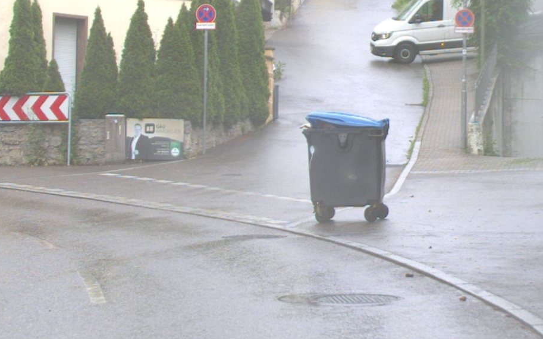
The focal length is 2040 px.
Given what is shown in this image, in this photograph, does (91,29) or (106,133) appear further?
(91,29)

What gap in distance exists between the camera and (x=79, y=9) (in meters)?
45.6

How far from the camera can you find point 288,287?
18038mm

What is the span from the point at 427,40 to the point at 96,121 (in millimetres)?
25975

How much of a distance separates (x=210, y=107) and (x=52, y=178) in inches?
208

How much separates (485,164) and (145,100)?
7.46 m

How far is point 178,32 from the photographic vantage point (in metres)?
48.0

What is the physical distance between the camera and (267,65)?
46401mm

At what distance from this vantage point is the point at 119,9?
4273cm

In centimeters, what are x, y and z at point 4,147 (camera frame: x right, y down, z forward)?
(-564, -47, 4343)

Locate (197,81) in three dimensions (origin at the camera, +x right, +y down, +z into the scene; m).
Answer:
(-1.52, -1.82, 42.23)

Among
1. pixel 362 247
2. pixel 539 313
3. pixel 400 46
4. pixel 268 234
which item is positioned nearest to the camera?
pixel 539 313

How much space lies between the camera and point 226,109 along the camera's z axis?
42805mm

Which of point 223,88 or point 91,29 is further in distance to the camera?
point 91,29

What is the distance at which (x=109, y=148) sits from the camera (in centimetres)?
4238

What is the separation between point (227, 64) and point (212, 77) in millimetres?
1069

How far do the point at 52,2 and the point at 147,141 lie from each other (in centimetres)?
382

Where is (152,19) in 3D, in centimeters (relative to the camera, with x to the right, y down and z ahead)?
(-274, -346, 4728)

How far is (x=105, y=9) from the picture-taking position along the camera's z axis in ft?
152

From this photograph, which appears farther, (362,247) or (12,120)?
(12,120)

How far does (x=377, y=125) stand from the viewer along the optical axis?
2569 centimetres

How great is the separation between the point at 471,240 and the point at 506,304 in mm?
6465

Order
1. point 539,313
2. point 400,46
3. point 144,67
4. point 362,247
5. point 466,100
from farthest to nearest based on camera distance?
point 400,46
point 466,100
point 144,67
point 362,247
point 539,313
